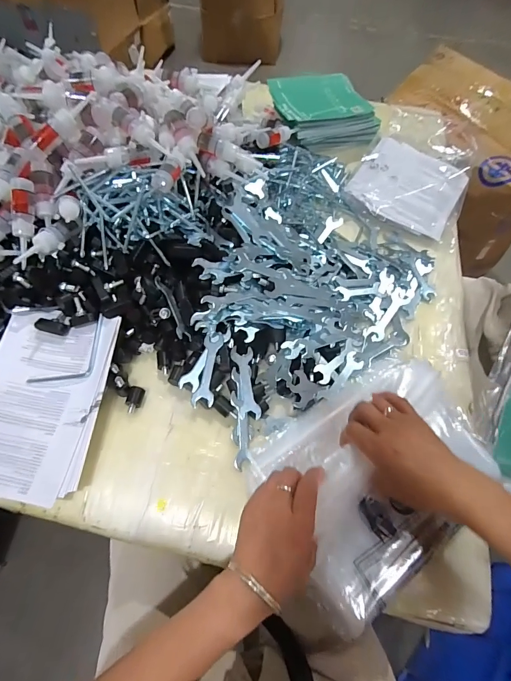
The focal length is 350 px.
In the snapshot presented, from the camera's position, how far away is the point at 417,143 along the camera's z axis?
0.77m

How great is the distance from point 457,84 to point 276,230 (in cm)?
165.1

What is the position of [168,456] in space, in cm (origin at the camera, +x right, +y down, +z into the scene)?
(-10.5, 14.0, 42.6)

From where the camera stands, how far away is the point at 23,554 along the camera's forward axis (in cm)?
101.9

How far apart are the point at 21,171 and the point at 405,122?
0.75 m

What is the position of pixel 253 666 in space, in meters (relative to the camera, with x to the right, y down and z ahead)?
(-0.002, 0.374, 0.405)

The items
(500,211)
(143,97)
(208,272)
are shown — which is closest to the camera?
(208,272)

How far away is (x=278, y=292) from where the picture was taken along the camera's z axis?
1.595 ft

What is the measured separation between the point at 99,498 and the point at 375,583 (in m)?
0.31

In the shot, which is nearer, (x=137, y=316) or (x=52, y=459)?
(x=52, y=459)

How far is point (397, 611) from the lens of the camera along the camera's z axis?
37.2 centimetres

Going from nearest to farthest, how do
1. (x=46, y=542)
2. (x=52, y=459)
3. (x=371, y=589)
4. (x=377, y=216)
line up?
(x=371, y=589) < (x=52, y=459) < (x=377, y=216) < (x=46, y=542)

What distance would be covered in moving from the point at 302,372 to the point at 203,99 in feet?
1.55

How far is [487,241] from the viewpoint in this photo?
4.273ft

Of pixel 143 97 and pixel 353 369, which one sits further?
pixel 143 97

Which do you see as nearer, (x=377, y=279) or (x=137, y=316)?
(x=137, y=316)

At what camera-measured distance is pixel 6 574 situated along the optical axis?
98.8 centimetres

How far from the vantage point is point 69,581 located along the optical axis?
1050 mm

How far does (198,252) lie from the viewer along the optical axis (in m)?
0.48

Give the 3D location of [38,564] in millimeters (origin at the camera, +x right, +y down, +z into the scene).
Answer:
(-632, 655, 1032)

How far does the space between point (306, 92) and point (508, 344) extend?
63.5 centimetres

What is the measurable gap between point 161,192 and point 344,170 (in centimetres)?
40.6

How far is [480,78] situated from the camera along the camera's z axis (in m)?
1.55
